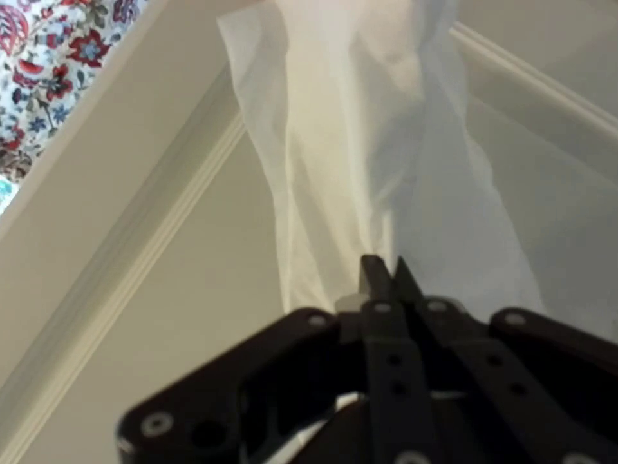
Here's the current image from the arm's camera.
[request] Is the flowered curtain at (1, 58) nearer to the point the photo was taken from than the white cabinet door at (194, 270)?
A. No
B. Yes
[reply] A
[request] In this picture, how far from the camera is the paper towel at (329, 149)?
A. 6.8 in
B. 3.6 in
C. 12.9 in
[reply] A
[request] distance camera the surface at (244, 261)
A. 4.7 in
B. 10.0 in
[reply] B
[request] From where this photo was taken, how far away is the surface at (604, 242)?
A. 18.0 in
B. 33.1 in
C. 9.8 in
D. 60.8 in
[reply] C
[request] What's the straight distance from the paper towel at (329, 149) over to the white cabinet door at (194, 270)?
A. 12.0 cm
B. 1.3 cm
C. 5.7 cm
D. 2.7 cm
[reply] A
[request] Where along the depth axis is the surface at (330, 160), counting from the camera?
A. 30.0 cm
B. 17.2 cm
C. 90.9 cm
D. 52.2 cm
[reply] B
